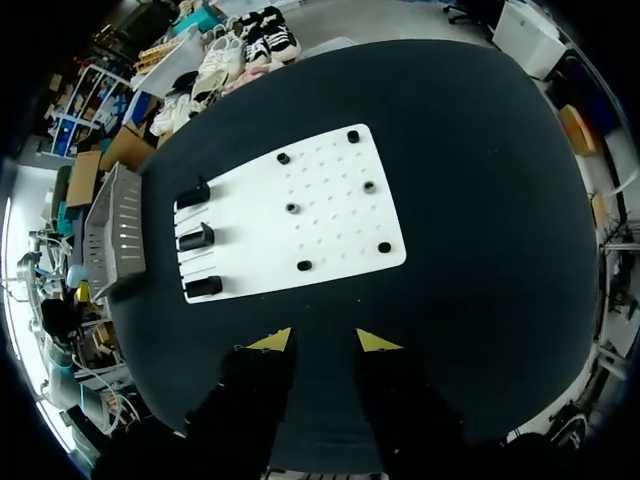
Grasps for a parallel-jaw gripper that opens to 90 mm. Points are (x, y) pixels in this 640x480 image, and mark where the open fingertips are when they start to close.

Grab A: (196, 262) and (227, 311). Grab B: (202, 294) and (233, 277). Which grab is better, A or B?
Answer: A

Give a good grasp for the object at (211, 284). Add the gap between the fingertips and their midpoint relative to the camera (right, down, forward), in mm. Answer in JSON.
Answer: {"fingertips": [[204, 270], [211, 302]], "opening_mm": 43, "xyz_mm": [-151, 46, 240]}

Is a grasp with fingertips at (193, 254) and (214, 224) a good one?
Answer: No

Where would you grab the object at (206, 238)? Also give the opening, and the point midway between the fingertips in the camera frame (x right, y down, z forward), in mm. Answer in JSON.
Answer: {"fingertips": [[199, 220], [207, 260]], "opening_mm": 55, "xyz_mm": [-156, -14, 240]}

